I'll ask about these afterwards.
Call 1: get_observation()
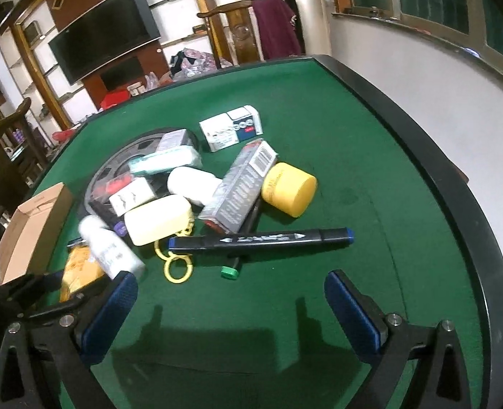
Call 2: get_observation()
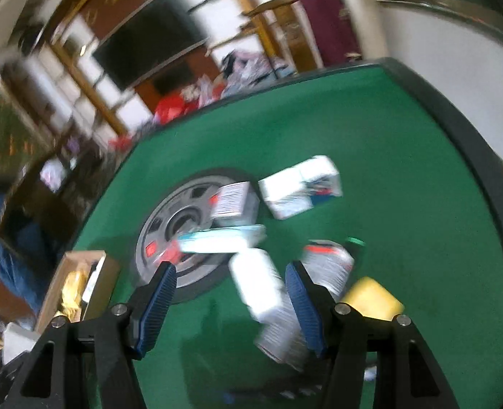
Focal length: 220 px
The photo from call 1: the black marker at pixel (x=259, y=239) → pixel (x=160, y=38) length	2.283m
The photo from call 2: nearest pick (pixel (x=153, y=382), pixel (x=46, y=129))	pixel (x=153, y=382)
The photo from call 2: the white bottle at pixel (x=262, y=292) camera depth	0.166m
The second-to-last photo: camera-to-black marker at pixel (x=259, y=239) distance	0.167m
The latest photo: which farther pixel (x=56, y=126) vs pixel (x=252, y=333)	pixel (x=56, y=126)
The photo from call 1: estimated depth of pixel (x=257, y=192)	0.196m
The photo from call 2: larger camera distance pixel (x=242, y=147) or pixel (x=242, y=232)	pixel (x=242, y=147)
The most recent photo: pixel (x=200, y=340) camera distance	0.187m
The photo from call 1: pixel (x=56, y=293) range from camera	0.184m
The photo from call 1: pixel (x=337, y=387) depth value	0.104m
